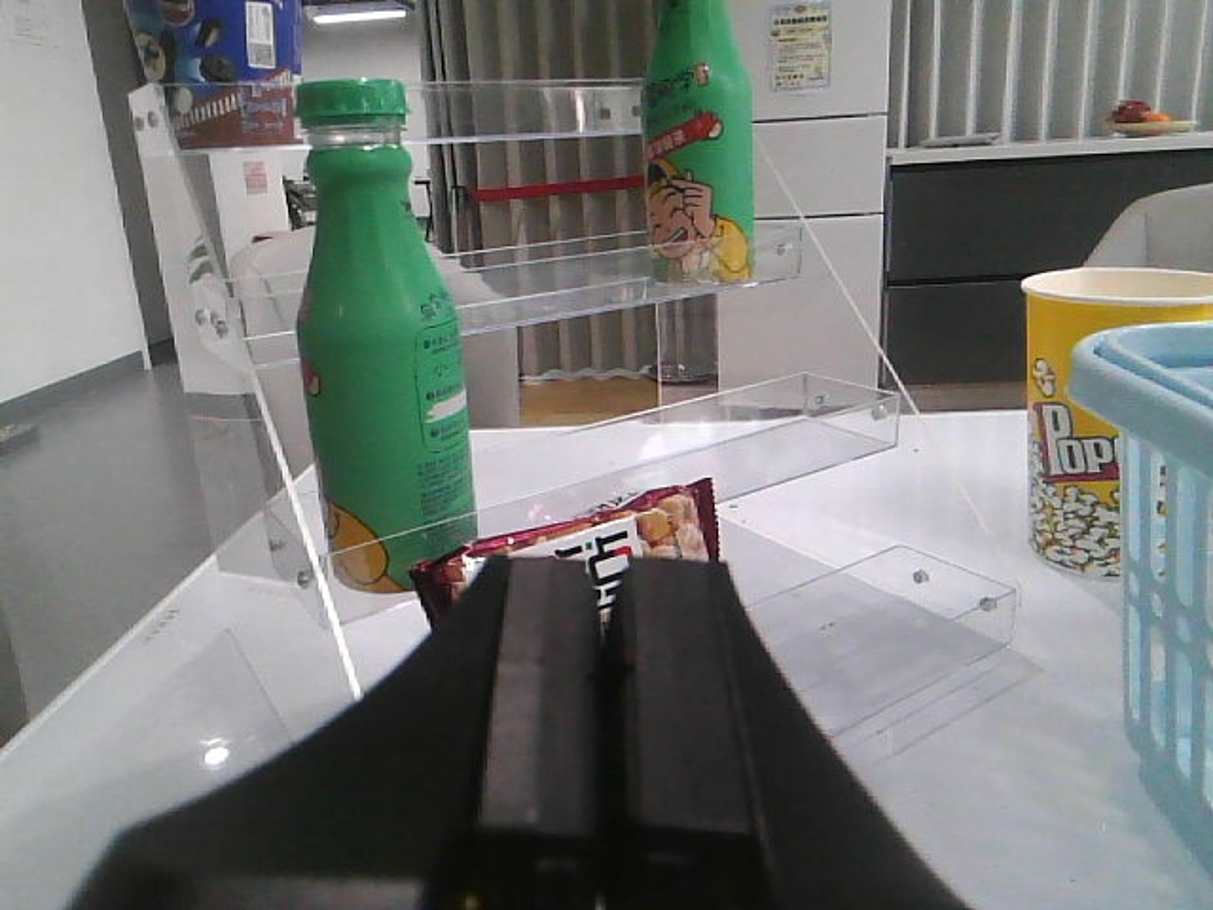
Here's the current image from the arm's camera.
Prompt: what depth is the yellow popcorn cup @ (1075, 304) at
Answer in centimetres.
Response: 53.4

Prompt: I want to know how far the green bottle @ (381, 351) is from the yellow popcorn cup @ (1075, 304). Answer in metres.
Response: 0.396

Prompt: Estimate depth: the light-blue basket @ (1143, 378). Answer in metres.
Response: 0.328

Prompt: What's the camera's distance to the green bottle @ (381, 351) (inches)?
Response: 14.3

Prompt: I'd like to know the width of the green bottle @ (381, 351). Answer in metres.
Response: 0.063

